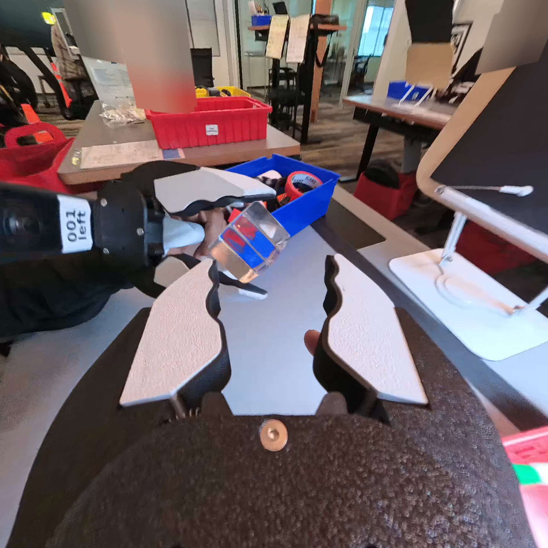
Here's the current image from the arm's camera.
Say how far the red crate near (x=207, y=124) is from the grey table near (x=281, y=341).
About 78 centimetres
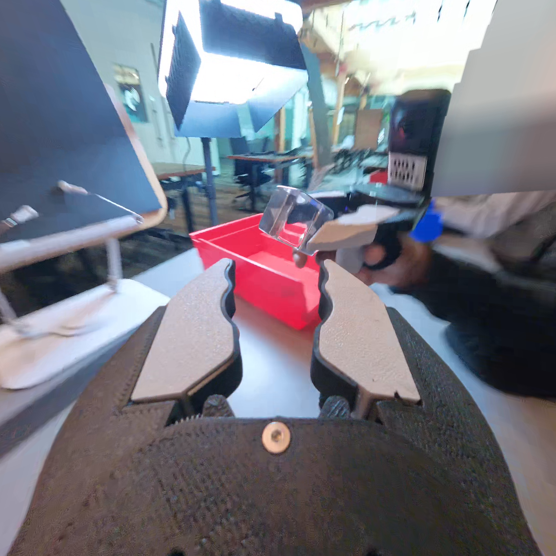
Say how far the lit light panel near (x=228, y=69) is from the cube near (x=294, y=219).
About 47 centimetres
